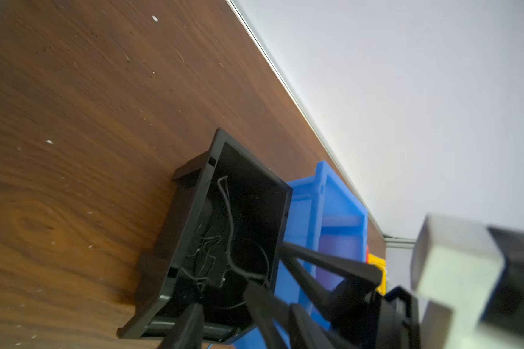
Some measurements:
How far does the arm still need to advance before the fingertips are even with the black bin at pixel (188,273) in metres?
Answer:
0.10 metres
Could you tell me how far to the left or right the blue bin at pixel (327,225) is from the fingers in metres?
Answer:
Right by 0.15 metres
Depth of the blue bin at pixel (327,225) from the viewer in metres?
Answer:
0.36 metres
How far to the left or right of where the gripper is pointing is the black bin at pixel (188,273) in metres?
Answer:
Left by 0.06 metres
